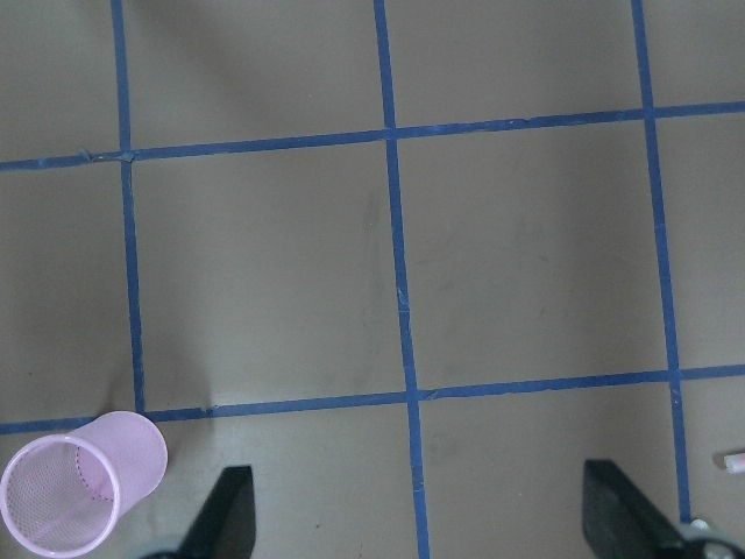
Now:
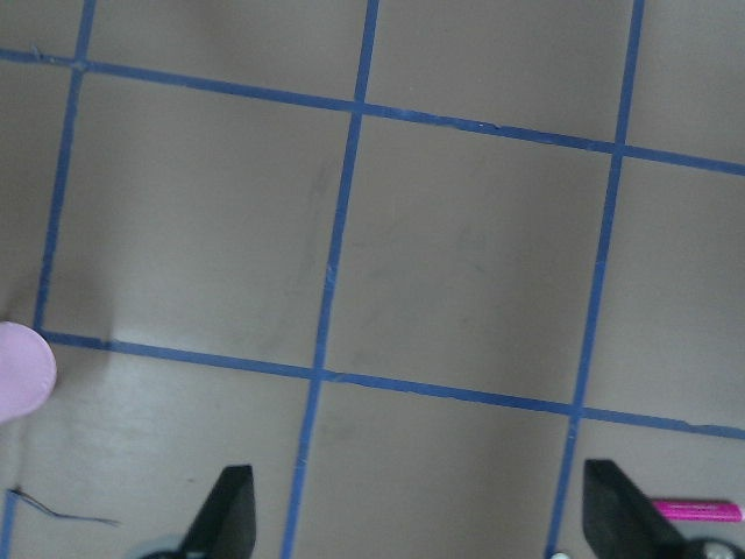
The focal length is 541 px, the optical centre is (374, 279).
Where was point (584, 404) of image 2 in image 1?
[681, 367]
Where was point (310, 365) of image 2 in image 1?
[403, 388]
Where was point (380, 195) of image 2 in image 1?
[431, 210]
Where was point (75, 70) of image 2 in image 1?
[123, 162]
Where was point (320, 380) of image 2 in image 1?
[417, 401]
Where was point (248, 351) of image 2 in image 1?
[341, 388]
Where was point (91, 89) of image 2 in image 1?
[142, 175]
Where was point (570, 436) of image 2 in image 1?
[675, 401]
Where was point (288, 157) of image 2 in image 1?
[337, 196]
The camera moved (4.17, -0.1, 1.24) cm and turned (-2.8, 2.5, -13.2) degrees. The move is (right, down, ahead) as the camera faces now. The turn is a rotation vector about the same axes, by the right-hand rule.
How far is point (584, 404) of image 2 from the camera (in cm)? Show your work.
Match in image 1: (681, 367)
Lens distortion: small
Without the rotation = (681, 367) rotated by (2.8, -2.5, 13.2) degrees = (624, 401)
Parallax in x = 624 - 584 = 40 px
Pixels from centre = 624 - 374 = 250 px
Depth = (focal length * move right - pixels from centre * move ahead) / parallax = (541 * 4.17 - 250 * 1.24) / 40 = (2255.97 - 310) / 40 = 1945.97 / 40 = 48.6 cm
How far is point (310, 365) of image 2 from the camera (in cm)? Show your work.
Match in image 1: (403, 388)
Lens distortion: small
Without the rotation = (403, 388) rotated by (2.8, -2.5, 13.2) degrees = (357, 362)
Parallax in x = 357 - 310 = 47 px
Pixels from centre = 357 - 374 = -17 px
Depth = (focal length * move right - pixels from centre * move ahead) / parallax = (541 * 4.17 - (-17) * 1.24) / 47 = (2255.97 - (-21.08)) / 47 = 2277.05 / 47 = 48.4 cm
